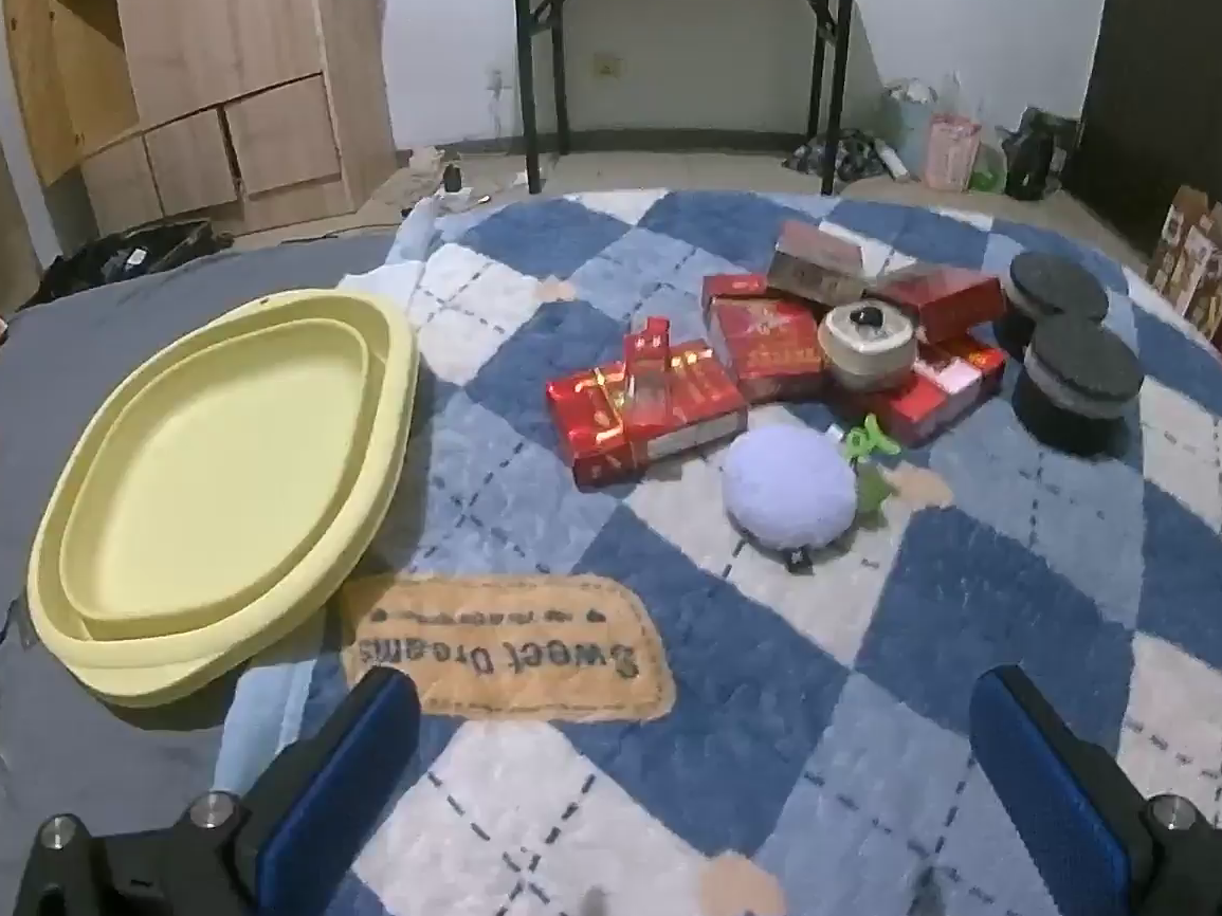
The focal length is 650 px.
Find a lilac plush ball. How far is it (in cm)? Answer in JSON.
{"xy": [789, 489], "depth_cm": 27.5}
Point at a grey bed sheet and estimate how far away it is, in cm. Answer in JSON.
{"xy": [171, 742], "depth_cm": 20.2}
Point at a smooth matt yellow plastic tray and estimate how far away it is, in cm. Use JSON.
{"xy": [272, 413], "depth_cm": 33.4}
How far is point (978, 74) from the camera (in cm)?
174.9
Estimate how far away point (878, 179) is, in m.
1.849
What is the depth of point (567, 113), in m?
1.853
